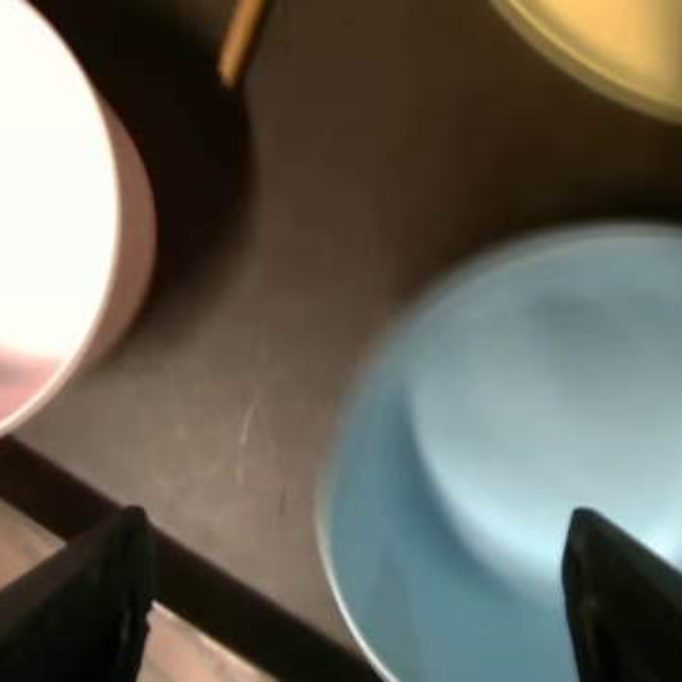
Question: Please report the distance between the fingertips and the light-blue bowl at (641, 436). (in inches)
Answer: 3.7 inches.

